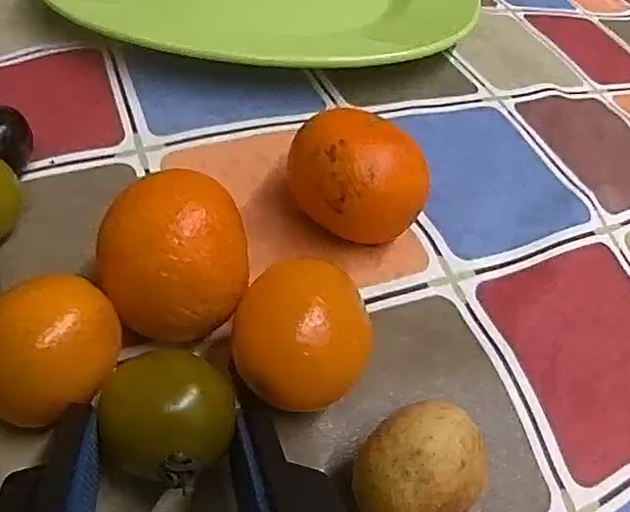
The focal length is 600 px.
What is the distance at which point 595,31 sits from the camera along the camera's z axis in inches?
12.96

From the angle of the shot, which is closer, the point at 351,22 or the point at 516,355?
the point at 516,355

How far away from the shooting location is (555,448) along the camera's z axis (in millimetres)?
145

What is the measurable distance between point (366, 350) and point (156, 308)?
0.046 metres

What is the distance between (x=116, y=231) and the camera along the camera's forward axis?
126 millimetres

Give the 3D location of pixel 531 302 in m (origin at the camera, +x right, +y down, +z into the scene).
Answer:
(0.067, 0.014, 0.175)

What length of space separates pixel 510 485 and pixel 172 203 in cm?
10.5

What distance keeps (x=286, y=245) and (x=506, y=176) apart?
0.092 metres

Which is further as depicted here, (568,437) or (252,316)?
(568,437)

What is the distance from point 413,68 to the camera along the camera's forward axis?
251 millimetres

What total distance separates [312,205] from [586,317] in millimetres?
93

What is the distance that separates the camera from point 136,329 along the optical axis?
130 mm

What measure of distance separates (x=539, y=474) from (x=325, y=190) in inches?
3.63

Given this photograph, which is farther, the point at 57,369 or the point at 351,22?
the point at 351,22

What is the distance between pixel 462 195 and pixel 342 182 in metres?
0.063

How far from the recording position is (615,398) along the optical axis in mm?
158

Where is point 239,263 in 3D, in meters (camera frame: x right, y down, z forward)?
(-0.016, 0.002, 0.131)

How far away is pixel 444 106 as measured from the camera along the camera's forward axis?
0.772 ft

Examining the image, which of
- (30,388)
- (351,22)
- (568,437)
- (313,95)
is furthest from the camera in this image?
(351,22)

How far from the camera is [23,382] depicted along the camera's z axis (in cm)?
10.9

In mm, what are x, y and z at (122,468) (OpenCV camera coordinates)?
(-37, 43, 112)

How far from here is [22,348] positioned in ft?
0.358

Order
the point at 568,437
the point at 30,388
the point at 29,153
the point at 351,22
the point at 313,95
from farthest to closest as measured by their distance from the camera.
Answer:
the point at 351,22, the point at 313,95, the point at 29,153, the point at 568,437, the point at 30,388
